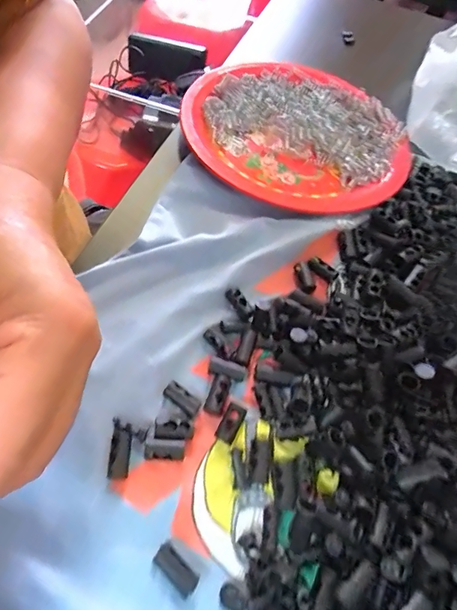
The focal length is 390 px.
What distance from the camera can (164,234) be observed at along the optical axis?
0.231m

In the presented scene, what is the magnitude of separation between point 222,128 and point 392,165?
12.4cm

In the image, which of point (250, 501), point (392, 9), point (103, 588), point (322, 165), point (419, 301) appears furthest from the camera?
point (392, 9)

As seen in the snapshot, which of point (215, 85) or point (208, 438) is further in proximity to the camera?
point (215, 85)

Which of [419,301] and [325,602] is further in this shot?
[419,301]

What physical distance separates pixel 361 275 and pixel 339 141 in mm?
115

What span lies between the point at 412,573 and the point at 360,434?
4.8 cm

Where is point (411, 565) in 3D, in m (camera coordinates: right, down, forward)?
(0.067, 0.095, 0.173)

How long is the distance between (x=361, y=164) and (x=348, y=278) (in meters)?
0.097

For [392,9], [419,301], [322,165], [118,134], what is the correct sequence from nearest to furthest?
[419,301], [322,165], [392,9], [118,134]

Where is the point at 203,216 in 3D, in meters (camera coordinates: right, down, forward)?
(-0.017, -0.058, 0.246)

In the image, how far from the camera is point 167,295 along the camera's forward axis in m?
0.216

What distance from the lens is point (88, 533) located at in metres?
0.169

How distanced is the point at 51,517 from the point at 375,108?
0.335m

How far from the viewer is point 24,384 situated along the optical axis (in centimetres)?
11.5

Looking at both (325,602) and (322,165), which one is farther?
(322,165)

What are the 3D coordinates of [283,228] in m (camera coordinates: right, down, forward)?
(0.033, -0.049, 0.246)

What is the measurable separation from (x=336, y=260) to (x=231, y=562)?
0.544ft

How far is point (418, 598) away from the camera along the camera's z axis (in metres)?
0.169

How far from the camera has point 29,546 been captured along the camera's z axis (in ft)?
0.531

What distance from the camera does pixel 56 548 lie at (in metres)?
0.164

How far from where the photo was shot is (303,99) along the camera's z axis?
314 millimetres

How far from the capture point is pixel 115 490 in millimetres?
177
